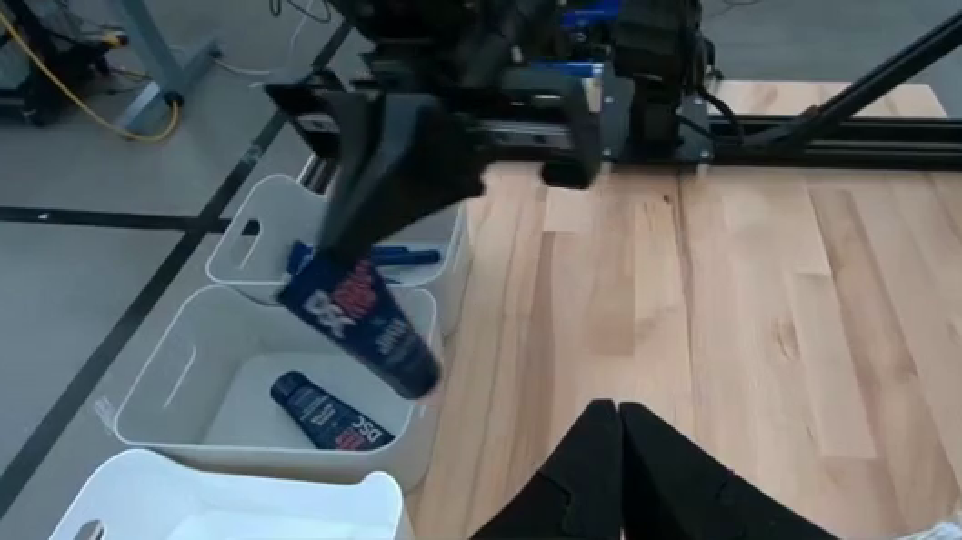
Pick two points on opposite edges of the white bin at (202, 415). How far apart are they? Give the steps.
Actual span ≈ 20.8 cm
Opposite edges: (150, 357), (429, 450)
Span in the image = √((429 - 150)² + (450 - 357)²) = 294 px
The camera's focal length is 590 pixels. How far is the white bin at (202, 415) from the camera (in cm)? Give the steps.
Depth = focal length × actual span / span in the image = 590 × 20.8 / 294 = 41.7 cm
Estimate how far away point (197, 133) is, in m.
2.217
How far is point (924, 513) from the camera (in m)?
0.405
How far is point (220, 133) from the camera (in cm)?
221.5
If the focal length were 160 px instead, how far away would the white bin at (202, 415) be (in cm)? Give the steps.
Depth = focal length × actual span / span in the image = 160 × 20.8 / 294 = 11.3 cm
